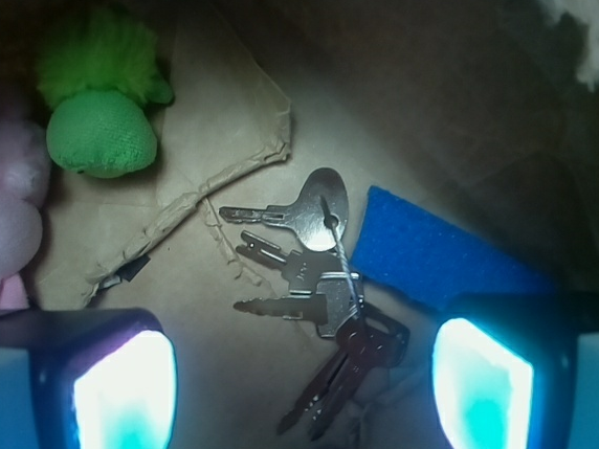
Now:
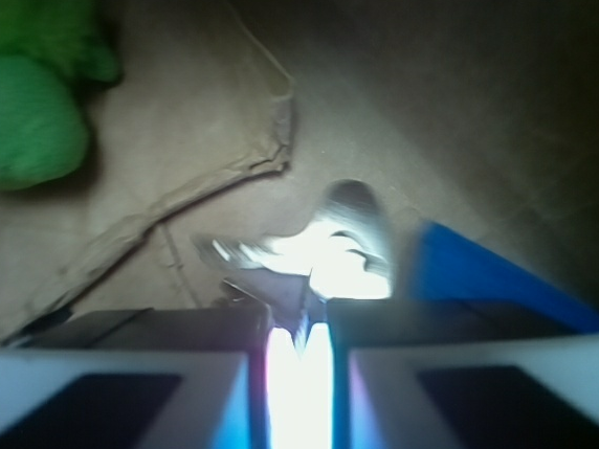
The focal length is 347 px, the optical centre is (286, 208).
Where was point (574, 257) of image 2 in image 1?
[484, 211]
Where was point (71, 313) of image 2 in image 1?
[149, 258]
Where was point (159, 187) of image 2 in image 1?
[204, 174]
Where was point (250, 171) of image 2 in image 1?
[265, 160]
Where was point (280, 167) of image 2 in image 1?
[284, 158]
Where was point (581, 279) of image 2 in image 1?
[491, 226]
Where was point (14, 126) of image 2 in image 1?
[116, 137]
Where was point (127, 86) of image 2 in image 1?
[178, 105]
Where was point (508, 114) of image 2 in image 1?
[432, 117]
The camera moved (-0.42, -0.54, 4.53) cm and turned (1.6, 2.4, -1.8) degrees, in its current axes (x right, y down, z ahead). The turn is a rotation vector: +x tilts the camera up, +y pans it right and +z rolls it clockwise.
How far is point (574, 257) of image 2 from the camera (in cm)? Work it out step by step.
In image 1: (484, 211)
Lens distortion: too large to triangulate
Estimated depth: about 7.9 cm
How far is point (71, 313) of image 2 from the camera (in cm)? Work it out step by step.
In image 1: (149, 258)
Lens distortion: too large to triangulate
Estimated depth: about 8.9 cm
